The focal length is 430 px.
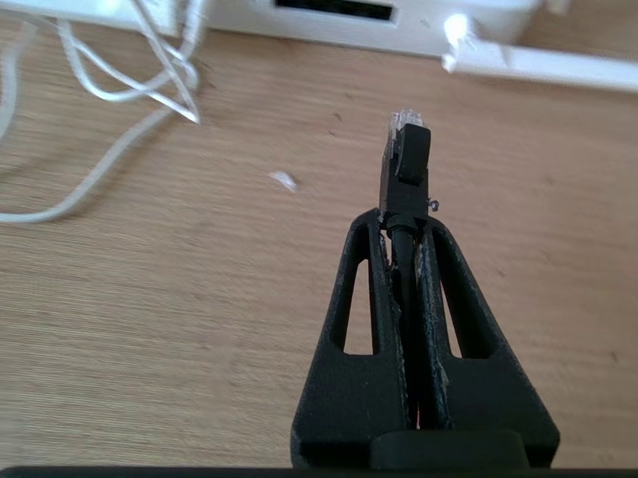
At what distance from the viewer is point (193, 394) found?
150mm

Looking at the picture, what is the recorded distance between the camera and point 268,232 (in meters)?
0.17

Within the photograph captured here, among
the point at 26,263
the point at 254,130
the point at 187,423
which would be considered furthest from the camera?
the point at 254,130

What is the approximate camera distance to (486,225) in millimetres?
173

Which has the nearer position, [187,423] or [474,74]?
[187,423]

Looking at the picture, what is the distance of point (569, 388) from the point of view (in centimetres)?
14.8

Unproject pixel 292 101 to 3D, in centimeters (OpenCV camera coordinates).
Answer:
(-1.1, -6.3, 19.8)

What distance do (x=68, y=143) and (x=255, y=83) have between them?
0.08m

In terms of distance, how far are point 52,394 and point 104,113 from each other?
0.11 meters

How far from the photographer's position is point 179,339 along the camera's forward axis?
0.516ft

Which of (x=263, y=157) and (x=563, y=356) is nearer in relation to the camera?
(x=563, y=356)

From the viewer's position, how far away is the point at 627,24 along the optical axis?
233 millimetres

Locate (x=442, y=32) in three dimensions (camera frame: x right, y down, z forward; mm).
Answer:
(60, -100, 203)

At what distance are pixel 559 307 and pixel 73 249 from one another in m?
0.19

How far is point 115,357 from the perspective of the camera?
0.509 feet

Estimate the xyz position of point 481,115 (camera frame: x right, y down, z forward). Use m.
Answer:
(0.078, -0.059, 0.198)

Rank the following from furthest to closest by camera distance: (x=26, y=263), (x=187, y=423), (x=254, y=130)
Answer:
1. (x=254, y=130)
2. (x=26, y=263)
3. (x=187, y=423)

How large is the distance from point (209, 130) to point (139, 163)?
0.03 metres

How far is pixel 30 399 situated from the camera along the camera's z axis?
0.494 feet

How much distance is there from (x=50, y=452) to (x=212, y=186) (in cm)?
10.5

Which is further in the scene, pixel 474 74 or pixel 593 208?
pixel 474 74

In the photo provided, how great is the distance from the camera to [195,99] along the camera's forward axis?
198mm
